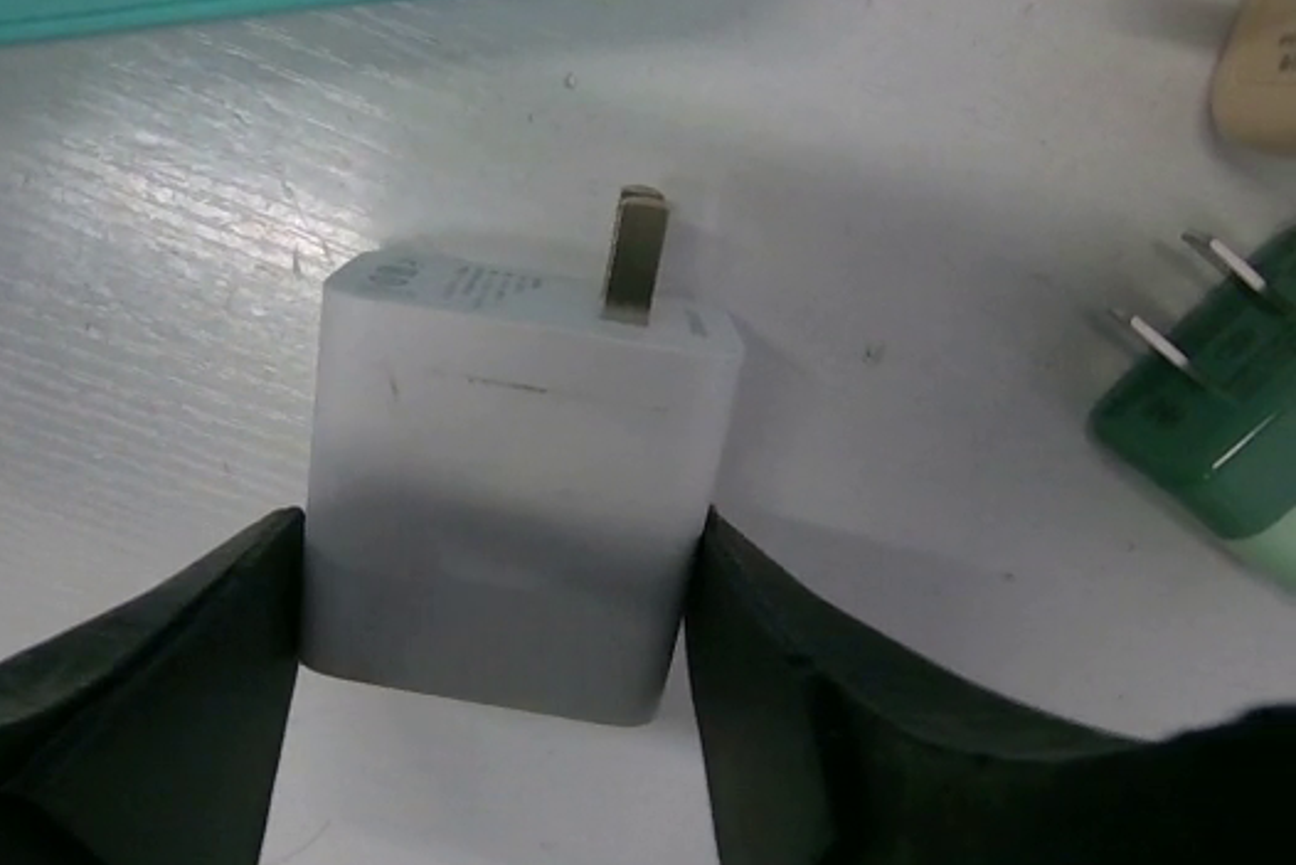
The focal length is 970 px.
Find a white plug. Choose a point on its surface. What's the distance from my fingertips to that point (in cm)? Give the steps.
Where the fingertips would meet: pixel (492, 535), depth ≈ 14.9 cm
White plug: pixel (521, 432), depth ≈ 12.2 cm
Forward = object depth - fingertip depth = 12.2 - 14.9 = -2.7 cm
Right of the fingertips ≈ 0.5 cm
Down from the fingertips ≈ -1.6 cm
Straight-line distance = sqrt(forward^2 + right^2 + down^2) = sqrt((-2.7)^2 + 0.5^2 + (-1.6)^2) = 3.2 cm
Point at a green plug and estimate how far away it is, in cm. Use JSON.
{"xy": [1201, 417], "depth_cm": 12.7}
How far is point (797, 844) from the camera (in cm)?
8.4
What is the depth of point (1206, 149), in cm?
13.3
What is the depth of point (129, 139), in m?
0.14
